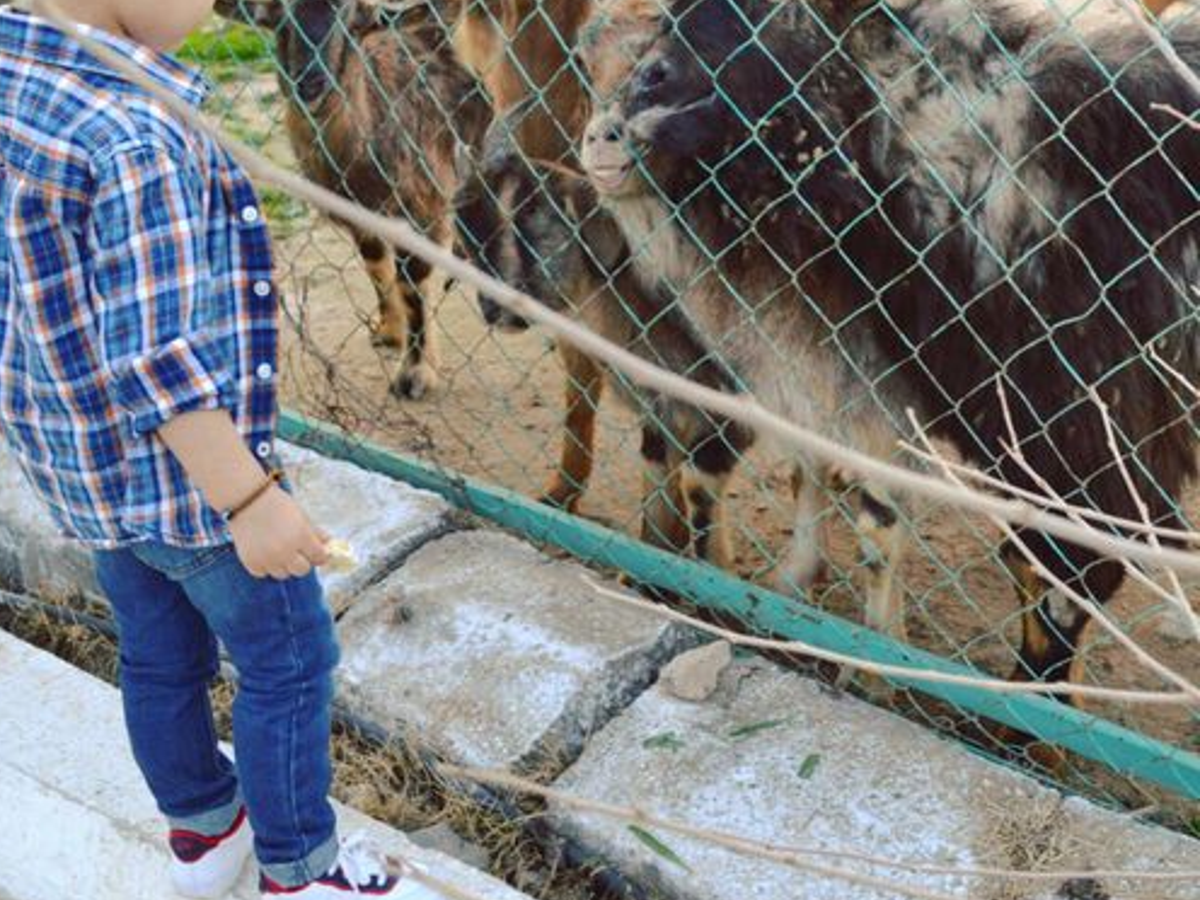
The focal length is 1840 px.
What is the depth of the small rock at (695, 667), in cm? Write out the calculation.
Opposite edges: (668, 696), (729, 643)
Actual span ≈ 13.8 cm
Apparent span = √((729 - 668)² + (696 - 643)²) = 81 px
Distance = focal length · actual span / apparent span = 1840 · 13.8 / 81 = 313.5 cm
